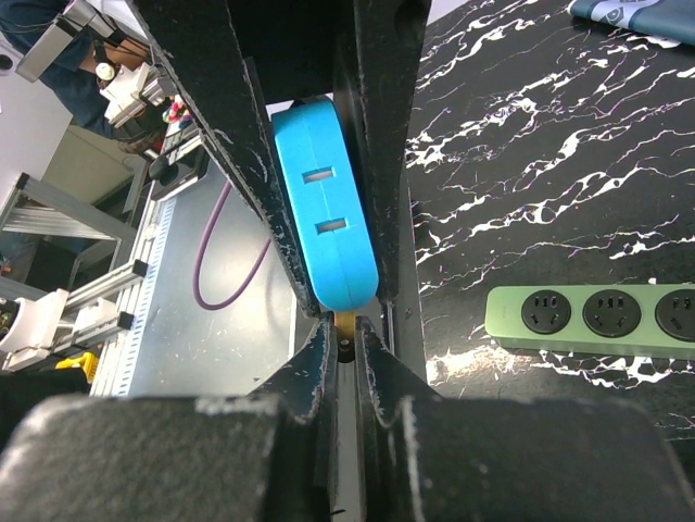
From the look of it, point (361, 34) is 93 mm from the camera.
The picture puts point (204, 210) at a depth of 773 mm.
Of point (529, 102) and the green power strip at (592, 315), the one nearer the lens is the green power strip at (592, 315).
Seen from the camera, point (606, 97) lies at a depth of 415 mm.
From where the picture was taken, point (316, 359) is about 99 mm away.
